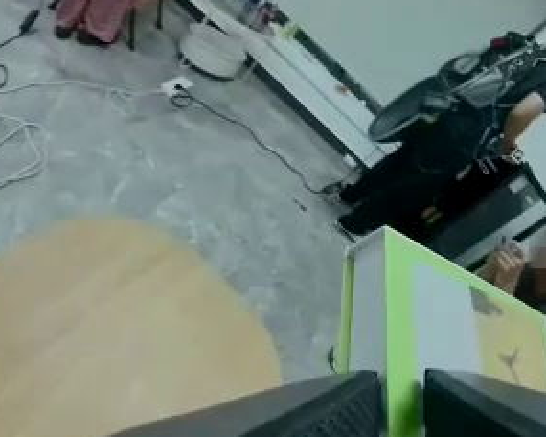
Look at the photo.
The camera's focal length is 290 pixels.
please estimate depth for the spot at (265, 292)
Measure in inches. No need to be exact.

48

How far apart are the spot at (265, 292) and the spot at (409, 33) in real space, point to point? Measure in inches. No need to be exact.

91

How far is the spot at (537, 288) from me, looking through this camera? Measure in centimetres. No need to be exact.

71

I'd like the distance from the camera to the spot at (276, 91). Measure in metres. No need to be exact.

2.60

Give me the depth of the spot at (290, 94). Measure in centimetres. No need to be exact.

255

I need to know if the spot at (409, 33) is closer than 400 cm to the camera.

yes

